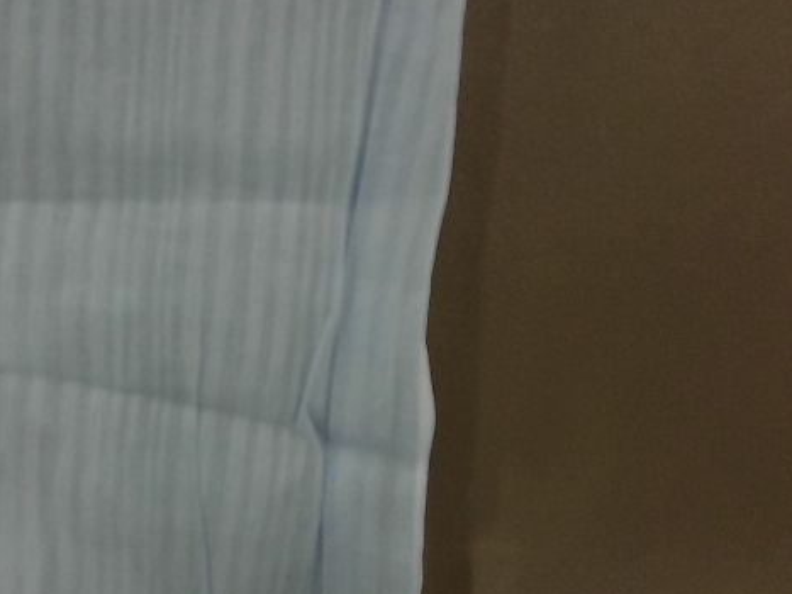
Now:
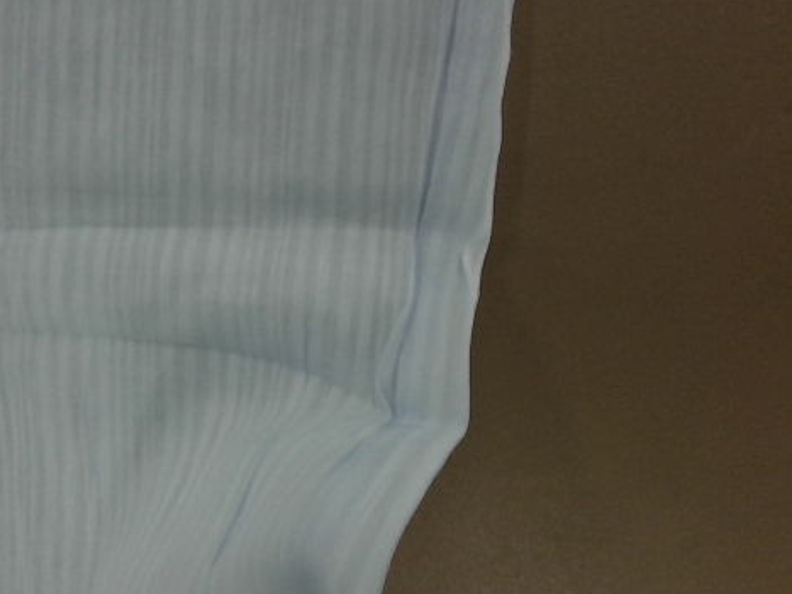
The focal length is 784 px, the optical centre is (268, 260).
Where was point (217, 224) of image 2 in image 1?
[80, 197]
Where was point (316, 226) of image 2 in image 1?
[215, 201]
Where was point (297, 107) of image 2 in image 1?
[189, 34]
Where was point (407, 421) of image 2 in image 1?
[344, 469]
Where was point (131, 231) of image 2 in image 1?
out of view
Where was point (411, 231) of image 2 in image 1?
[343, 206]
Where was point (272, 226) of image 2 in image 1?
[155, 200]
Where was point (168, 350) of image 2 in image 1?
[12, 374]
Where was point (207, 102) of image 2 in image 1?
[64, 26]
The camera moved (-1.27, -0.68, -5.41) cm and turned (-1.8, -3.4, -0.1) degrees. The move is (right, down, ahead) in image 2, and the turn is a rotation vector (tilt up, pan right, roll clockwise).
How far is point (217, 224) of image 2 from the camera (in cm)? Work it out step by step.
Match in image 1: (80, 197)
Lens distortion: small
Corrected for the turn = (80, 197) rotated by (1.8, 3.4, 0.1) degrees = (128, 173)
Disparity in x = 128 - 217 = -89 px
Pixels from centre = 128 - 268 = -140 px
Depth = (focal length × move right - pixels from centre × move ahead) / disparity = (784 × (-1.27) - (-140) × (-5.41)) / (-89) = (-995.68 - 757.4) / (-89) = -1753.08 / (-89) = 19.7 cm
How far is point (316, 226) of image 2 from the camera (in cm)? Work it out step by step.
Match in image 1: (215, 201)
Lens distortion: small
Corrected for the turn = (215, 201) rotated by (1.8, 3.4, 0.1) degrees = (262, 176)
Disparity in x = 262 - 316 = -54 px
Pixels from centre = 262 - 268 = -6 px
Depth = (focal length × move right - pixels from centre × move ahead) / disparity = (784 × (-1.27) - (-6) × (-5.41)) / (-54) = (-995.68 - 32.46) / (-54) = -1028.14 / (-54) = 19.0 cm
